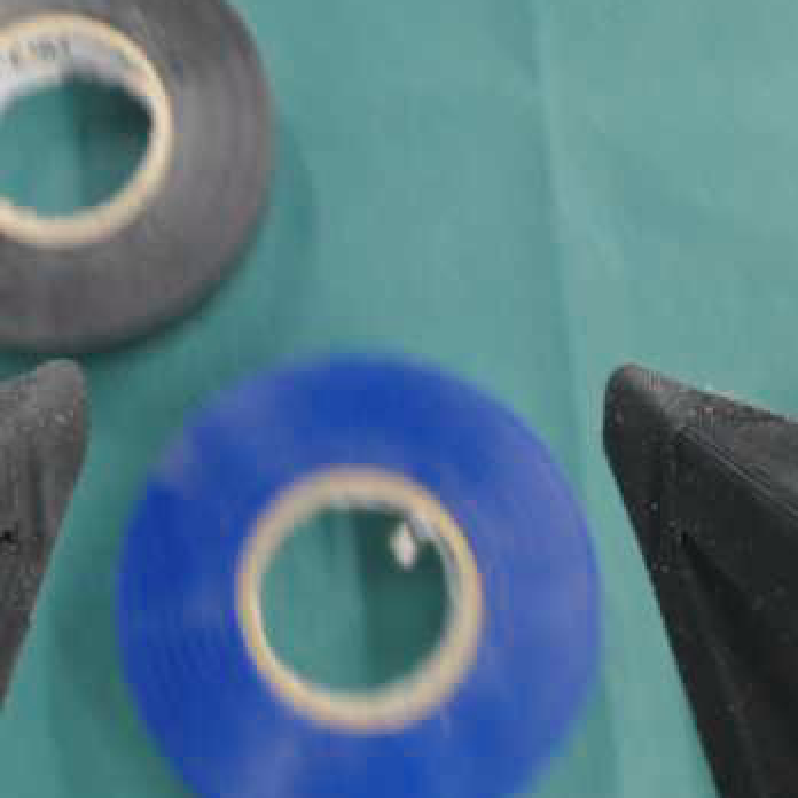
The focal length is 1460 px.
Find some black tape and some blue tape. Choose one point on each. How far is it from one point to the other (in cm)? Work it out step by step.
Black tape: at (5, 290), depth ≈ 23.0 cm
Blue tape: at (276, 771), depth ≈ 21.7 cm
Offset across the image ≈ 8.4 cm
Depth offset = 23.0 - 21.7 = 1.3 cm
Straight-line distance = √(offset across the image² + depth offset²) = √(8.4² + 1.3²) = 8.5 cm
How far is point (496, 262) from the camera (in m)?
0.25
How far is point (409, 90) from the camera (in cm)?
25.7
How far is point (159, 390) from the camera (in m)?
0.24
